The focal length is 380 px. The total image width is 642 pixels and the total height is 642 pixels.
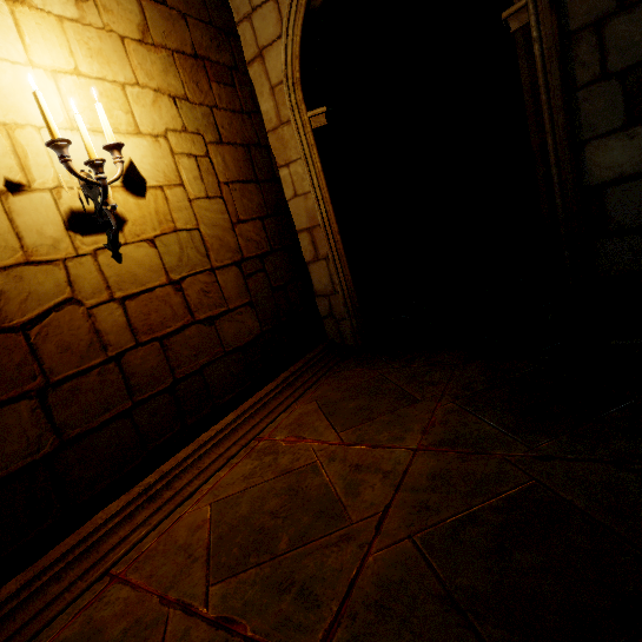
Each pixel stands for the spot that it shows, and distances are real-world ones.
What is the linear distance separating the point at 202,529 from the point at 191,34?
3.90 m

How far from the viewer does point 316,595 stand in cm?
153

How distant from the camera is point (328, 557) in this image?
169 centimetres

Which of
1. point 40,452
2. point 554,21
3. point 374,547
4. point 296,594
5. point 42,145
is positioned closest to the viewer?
point 296,594

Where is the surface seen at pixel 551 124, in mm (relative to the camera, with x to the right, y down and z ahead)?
(1739, -1481, 2859)

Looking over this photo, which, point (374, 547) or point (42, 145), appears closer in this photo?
point (374, 547)

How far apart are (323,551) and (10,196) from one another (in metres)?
2.46

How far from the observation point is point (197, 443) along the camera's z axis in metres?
2.76

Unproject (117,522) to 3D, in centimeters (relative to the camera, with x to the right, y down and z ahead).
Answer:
(-118, 117, 217)

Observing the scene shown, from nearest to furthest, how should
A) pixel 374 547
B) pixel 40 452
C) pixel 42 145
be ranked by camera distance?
pixel 374 547 → pixel 40 452 → pixel 42 145

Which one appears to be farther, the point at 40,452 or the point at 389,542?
the point at 40,452

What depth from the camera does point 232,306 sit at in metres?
3.30

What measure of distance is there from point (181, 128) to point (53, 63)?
925 mm

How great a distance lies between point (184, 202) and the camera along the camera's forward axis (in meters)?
3.02

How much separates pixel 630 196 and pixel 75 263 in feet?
12.6

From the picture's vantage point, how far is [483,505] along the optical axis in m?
1.73

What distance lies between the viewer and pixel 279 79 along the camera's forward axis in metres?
3.79

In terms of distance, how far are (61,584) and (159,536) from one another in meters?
0.47

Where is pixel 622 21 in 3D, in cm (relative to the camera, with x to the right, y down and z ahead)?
(199, -198, 251)

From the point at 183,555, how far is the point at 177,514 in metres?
0.40

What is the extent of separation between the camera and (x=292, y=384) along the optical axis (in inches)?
144

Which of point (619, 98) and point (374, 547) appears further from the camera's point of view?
point (619, 98)

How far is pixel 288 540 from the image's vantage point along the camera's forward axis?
186 centimetres
